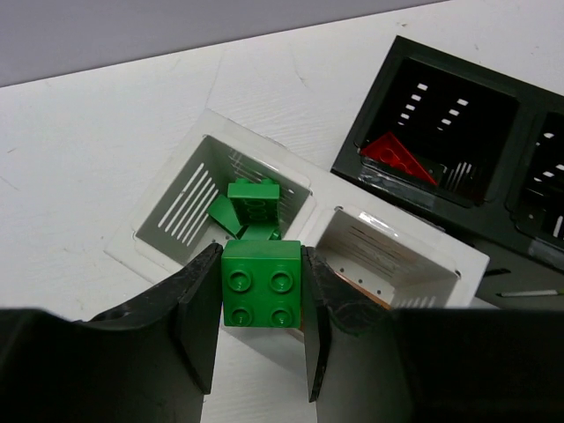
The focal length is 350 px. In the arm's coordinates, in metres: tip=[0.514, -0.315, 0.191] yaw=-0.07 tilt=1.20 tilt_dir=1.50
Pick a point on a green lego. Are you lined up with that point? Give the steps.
Green lego: at (261, 270)
Where the gripper would land if it went straight down: (262, 253)
Gap right in the image ≈ 0.000 m
Gap up in the image ≈ -0.010 m
Image right, in the arm's axes = (cos(yaw), sin(yaw)) = (cos(-0.07), sin(-0.07)) = (0.998, -0.070)
Image up, in the arm's axes = (-sin(yaw), cos(yaw)) = (0.070, 0.998)
Move = gap right × image right + gap up × image up = 0.000 × (0.998, -0.070) + (-0.010) × (0.070, 0.998) = (-0.001, -0.010) m
Goal = tip + move = (0.514, -0.315) + (-0.001, -0.010) = (0.513, -0.325) m
Distance to move = √((-0.001)² + (-0.010)²) = 0.010 m
Lined up (within 0.02 m)? 0.010 < 0.02, so yes
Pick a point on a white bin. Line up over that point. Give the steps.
White bin: at (402, 259)
Where the gripper would land if it went straight down: (262, 253)
Gap right in the image ≈ 0.084 m
Gap up in the image ≈ 0.010 m
Image right, in the arm's axes = (cos(yaw), sin(yaw)) = (cos(-0.07), sin(-0.07)) = (0.998, -0.070)
Image up, in the arm's axes = (-sin(yaw), cos(yaw)) = (0.070, 0.998)
Move = gap right × image right + gap up × image up = 0.084 × (0.998, -0.070) + 0.010 × (0.070, 0.998) = (0.085, 0.004) m
Goal = tip + move = (0.514, -0.315) + (0.085, 0.004) = (0.599, -0.311) m
Distance to move = √(0.085² + 0.004²) = 0.085 m
Lined up already (within 0.02 m)? 0.085 ≥ 0.02, so no
